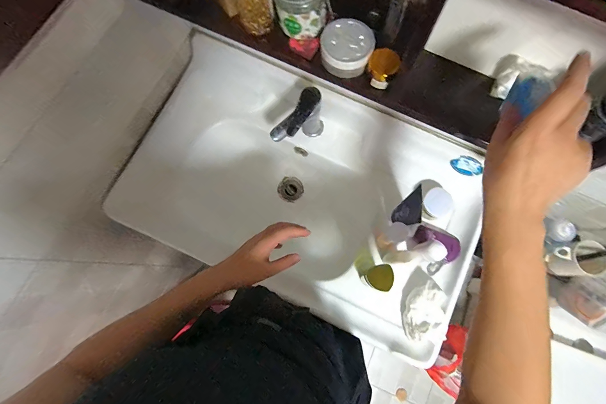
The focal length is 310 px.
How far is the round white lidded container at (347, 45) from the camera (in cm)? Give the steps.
Edges: (347, 18), (347, 79)
Actual size ≈ 8.9 cm
Size in pixels = 79 - 18 = 61 px
Depth = focal length · actual size / size in pixels = 310 · 8.9 / 61 = 45.2 cm
